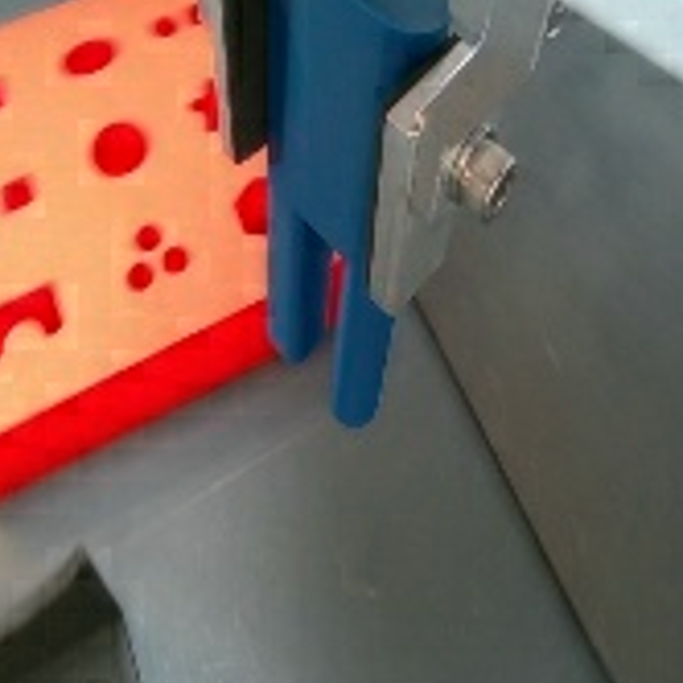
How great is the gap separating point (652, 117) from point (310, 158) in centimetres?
24.8

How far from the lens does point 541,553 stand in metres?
0.349

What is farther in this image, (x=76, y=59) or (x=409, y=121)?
(x=76, y=59)

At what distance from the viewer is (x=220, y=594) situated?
0.327 m

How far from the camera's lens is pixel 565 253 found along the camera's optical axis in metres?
0.343

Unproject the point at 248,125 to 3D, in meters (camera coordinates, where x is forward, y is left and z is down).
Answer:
(0.140, 0.021, -0.036)

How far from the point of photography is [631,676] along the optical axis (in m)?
0.313

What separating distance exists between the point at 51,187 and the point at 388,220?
305 mm

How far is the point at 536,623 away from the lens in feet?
1.099

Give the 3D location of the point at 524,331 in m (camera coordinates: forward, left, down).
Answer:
(0.354, -0.098, -0.004)

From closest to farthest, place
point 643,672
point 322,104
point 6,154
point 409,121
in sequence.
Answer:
point 409,121 < point 322,104 < point 643,672 < point 6,154

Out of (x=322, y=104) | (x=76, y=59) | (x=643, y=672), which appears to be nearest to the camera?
(x=322, y=104)

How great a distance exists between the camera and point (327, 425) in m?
0.369

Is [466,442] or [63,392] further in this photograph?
[466,442]

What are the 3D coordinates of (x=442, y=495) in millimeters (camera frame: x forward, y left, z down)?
(358, -55, 63)

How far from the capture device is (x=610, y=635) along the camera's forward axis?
0.319 meters

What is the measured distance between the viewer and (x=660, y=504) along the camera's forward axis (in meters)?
0.309

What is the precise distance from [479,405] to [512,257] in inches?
2.55

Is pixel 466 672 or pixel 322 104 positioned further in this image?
pixel 466 672

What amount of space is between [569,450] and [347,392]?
7.82 inches

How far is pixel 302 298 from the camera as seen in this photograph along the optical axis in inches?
6.69

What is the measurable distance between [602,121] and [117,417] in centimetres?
28.0

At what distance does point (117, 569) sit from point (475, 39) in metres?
0.292
